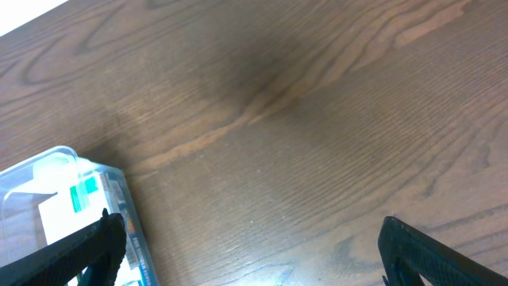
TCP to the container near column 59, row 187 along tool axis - 190 millimetres
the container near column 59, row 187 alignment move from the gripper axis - 240 millimetres to the left, then 112 millimetres down
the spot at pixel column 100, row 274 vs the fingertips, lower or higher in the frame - lower
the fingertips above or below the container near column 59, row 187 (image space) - below
